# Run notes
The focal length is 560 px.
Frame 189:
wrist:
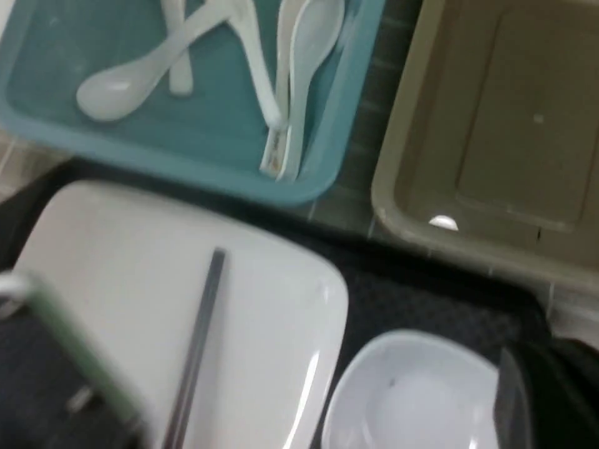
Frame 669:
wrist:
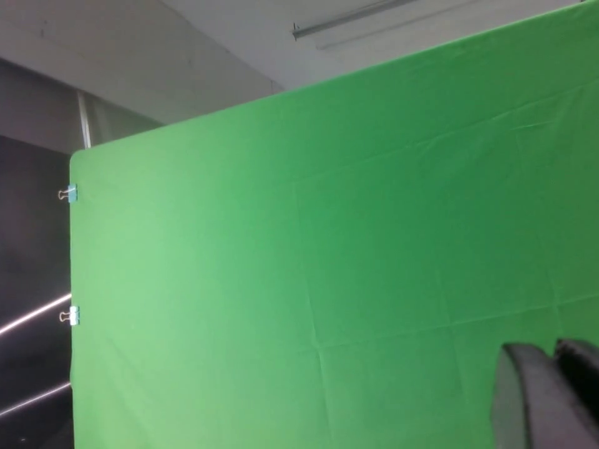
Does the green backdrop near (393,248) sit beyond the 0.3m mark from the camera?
yes

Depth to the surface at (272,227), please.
about 0.883m

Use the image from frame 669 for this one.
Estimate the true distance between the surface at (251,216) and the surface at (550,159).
about 0.445m

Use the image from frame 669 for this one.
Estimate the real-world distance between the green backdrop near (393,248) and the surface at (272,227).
about 0.199m

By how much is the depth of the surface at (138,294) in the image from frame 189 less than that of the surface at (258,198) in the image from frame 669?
0.471m

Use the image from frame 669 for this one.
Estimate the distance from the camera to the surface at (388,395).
about 0.763m

